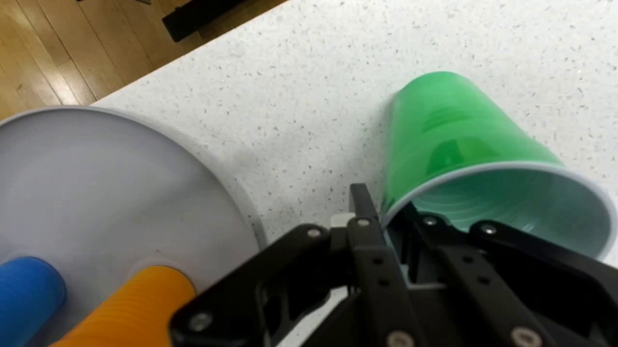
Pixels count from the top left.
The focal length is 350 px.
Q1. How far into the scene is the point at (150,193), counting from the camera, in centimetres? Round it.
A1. 28 centimetres.

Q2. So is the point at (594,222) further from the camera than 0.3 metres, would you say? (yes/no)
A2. No.

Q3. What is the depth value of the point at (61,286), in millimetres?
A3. 308 millimetres.

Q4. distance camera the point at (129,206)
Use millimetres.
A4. 285 millimetres.

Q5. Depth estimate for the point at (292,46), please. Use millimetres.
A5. 247 millimetres.

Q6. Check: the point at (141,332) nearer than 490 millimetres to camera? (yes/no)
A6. Yes.

